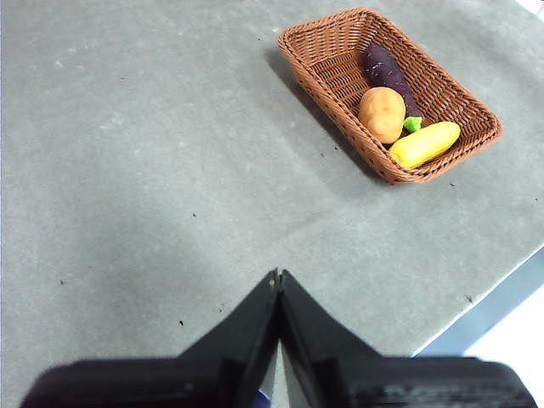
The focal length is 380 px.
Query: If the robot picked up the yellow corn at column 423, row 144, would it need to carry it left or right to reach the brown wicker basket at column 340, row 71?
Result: left
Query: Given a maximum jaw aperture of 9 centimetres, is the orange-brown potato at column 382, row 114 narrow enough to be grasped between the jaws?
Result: yes
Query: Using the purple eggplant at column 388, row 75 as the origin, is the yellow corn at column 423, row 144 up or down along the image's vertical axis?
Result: down
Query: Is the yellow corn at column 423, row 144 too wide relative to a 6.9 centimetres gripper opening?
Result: no
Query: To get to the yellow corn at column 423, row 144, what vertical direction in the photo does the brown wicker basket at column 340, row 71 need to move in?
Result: down
